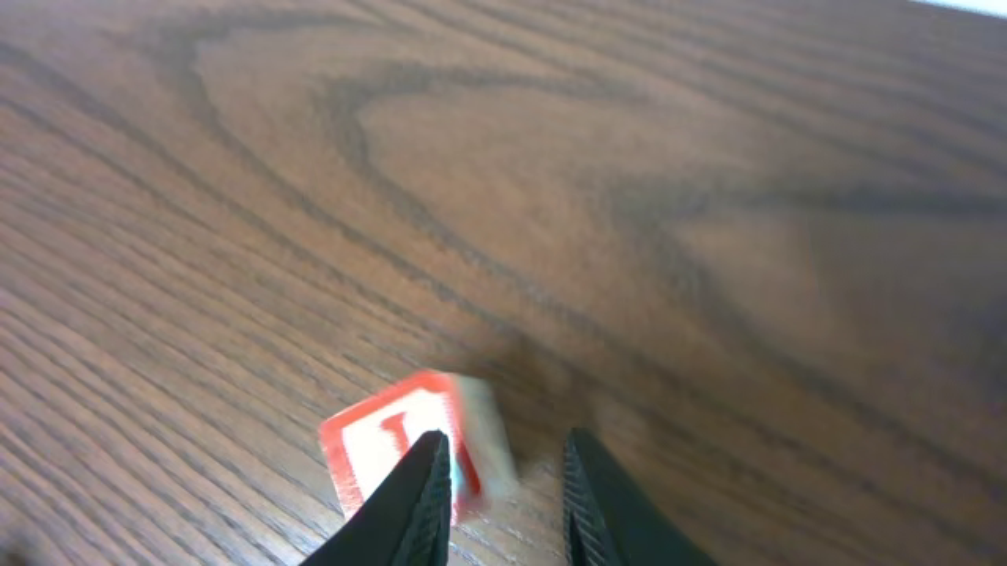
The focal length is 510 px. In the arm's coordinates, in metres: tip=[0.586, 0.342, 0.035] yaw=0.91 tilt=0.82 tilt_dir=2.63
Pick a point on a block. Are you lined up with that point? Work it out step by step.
Block: pixel (438, 401)
Spot straight below the gripper: (521, 472)
Gap right in the image ≈ -0.020 m
Gap up in the image ≈ 0.016 m
Image right, in the arm's axes = (cos(yaw), sin(yaw)) = (cos(0.91), sin(0.91)) = (0.614, 0.790)
Image up, in the arm's axes = (-sin(yaw), cos(yaw)) = (-0.790, 0.614)
Move = gap right · image right + gap up · image up = -0.020 · (0.614, 0.790) + 0.016 · (-0.790, 0.614) = (-0.025, -0.006) m
Target = tip + move = (0.586, 0.342) + (-0.025, -0.006) = (0.561, 0.336) m
Distance to move = √((-0.025)² + (-0.006)²) = 0.026 m
Lined up (within 0.02 m)? 0.026 ≥ 0.02, so no
